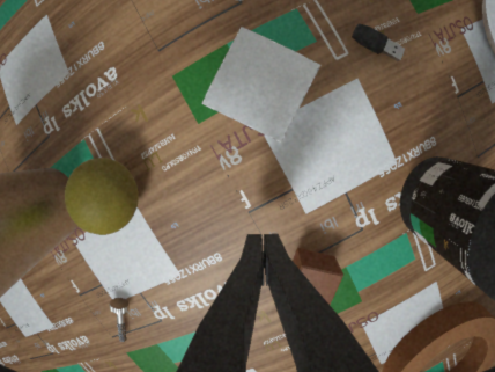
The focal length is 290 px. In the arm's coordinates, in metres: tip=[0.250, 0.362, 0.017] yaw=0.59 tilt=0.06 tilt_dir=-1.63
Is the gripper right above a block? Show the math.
Block: pixel (319, 271)
Spot straight below the gripper: (263, 224)
Error right in the image: about 0.030 m
Error up in the image: about -0.018 m
Image right, in the arm's axes = (cos(yaw), sin(yaw)) = (cos(0.59), sin(0.59)) = (0.831, 0.556)
Image up, in the arm's axes = (-sin(yaw), cos(yaw)) = (-0.556, 0.831)
Move = error right * image right + error up * image up = 0.030 * (0.831, 0.556) + (-0.018) * (-0.556, 0.831) = (0.035, 0.002) m
Target = tip + move = (0.250, 0.362) + (0.035, 0.002) = (0.285, 0.364) m
Distance to move = sqrt(0.035^2 + 0.002^2) = 0.035 m
Lined up (within 0.02 m)? 0.035 >= 0.02, so no
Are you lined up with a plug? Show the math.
Plug: pixel (377, 42)
Spot straight below the gripper: (263, 224)
Error right in the image: about 0.062 m
Error up in the image: about 0.104 m
Image right, in the arm's axes = (cos(yaw), sin(yaw)) = (cos(0.59), sin(0.59)) = (0.831, 0.556)
Image up, in the arm's axes = (-sin(yaw), cos(yaw)) = (-0.556, 0.831)
Move = error right * image right + error up * image up = 0.062 * (0.831, 0.556) + 0.104 * (-0.556, 0.831) = (-0.006, 0.121) m
Target = tip + move = (0.250, 0.362) + (-0.006, 0.121) = (0.244, 0.483) m
Distance to move = sqrt((-0.006)^2 + 0.121^2) = 0.121 m
Lined up (within 0.02 m)? 0.121 >= 0.02, so no
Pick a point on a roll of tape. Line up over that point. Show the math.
Roll of tape: pixel (438, 337)
Spot straight below the gripper: (263, 224)
Error right in the image: about 0.124 m
Error up in the image: about -0.082 m
Image right, in the arm's axes = (cos(yaw), sin(yaw)) = (cos(0.59), sin(0.59)) = (0.831, 0.556)
Image up, in the arm's axes = (-sin(yaw), cos(yaw)) = (-0.556, 0.831)
Move = error right * image right + error up * image up = 0.124 * (0.831, 0.556) + (-0.082) * (-0.556, 0.831) = (0.149, 0.001) m
Target = tip + move = (0.250, 0.362) + (0.149, 0.001) = (0.399, 0.363) m
Distance to move = sqrt(0.149^2 + 0.001^2) = 0.149 m
Already lined up (within 0.02 m)? 0.149 >= 0.02, so no
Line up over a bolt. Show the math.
Bolt: pixel (119, 308)
Spot straight below the gripper: (263, 224)
Error right in the image: about -0.097 m
Error up in the image: about -0.060 m
Image right, in the arm's axes = (cos(yaw), sin(yaw)) = (cos(0.59), sin(0.59)) = (0.831, 0.556)
Image up, in the arm's axes = (-sin(yaw), cos(yaw)) = (-0.556, 0.831)
Move = error right * image right + error up * image up = -0.097 * (0.831, 0.556) + (-0.060) * (-0.556, 0.831) = (-0.047, -0.104) m
Target = tip + move = (0.250, 0.362) + (-0.047, -0.104) = (0.203, 0.258) m
Distance to move = sqrt((-0.047)^2 + (-0.104)^2) = 0.114 m
Already lined up (within 0.02 m)? 0.114 >= 0.02, so no
